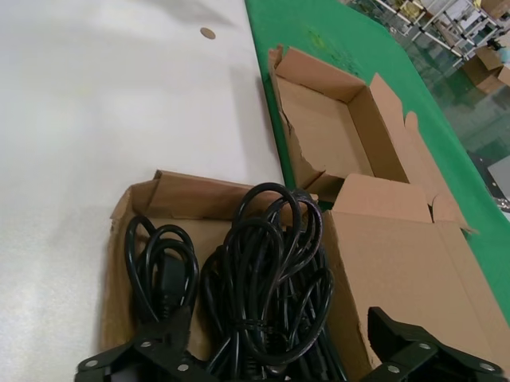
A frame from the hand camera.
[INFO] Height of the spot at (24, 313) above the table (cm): 0
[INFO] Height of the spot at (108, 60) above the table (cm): 0
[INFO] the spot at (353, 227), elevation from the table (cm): 5
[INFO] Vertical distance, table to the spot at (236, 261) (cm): 6
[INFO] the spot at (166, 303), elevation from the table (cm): 4
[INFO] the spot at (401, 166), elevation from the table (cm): 5
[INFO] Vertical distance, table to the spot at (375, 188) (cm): 7
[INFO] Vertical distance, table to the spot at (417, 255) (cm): 5
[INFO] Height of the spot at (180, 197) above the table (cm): 4
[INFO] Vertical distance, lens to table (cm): 28
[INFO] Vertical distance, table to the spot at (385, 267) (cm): 5
